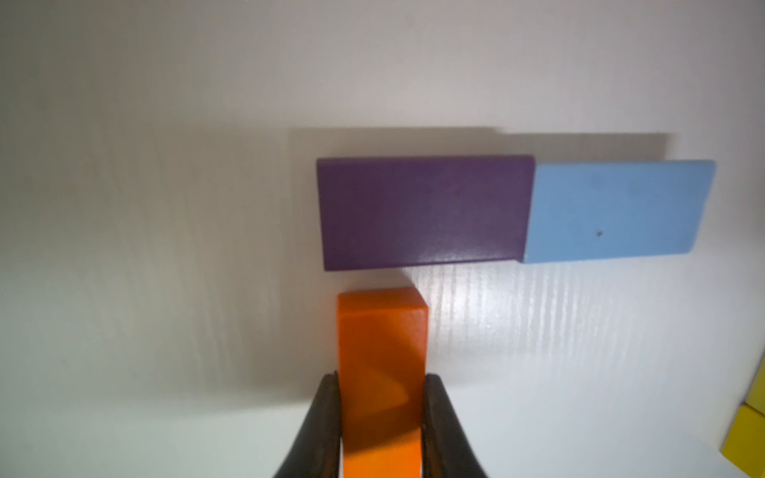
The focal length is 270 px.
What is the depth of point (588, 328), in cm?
10.5
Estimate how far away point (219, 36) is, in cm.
6.9
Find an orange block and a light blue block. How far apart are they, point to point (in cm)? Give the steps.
Orange block: pixel (381, 317), depth ≈ 7.9 cm
Light blue block: pixel (607, 210), depth ≈ 7.8 cm
Gap across the image ≈ 7.3 cm
Depth gap = 7.9 - 7.8 = 0.1 cm
Straight-line distance = √(gap across the image² + depth gap²) = √(7.3² + 0.1²) = 7.3 cm
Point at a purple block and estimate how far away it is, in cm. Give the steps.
Location: (407, 211)
Opposite edges: (320, 214), (529, 211)
Apparent size = √((529 - 320)² + (214 - 211)²) = 209 px
True size ≈ 5.8 cm
Distance = focal length × true size / apparent size = 270 × 5.8 / 209 = 7.5 cm
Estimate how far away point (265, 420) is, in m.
0.102
